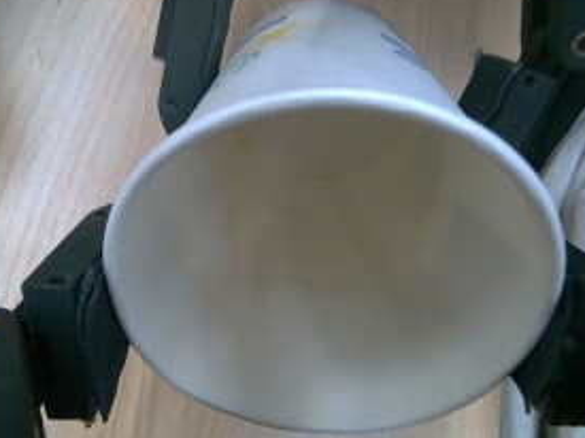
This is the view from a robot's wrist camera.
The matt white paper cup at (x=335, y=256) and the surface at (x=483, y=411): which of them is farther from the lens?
surface at (x=483, y=411)
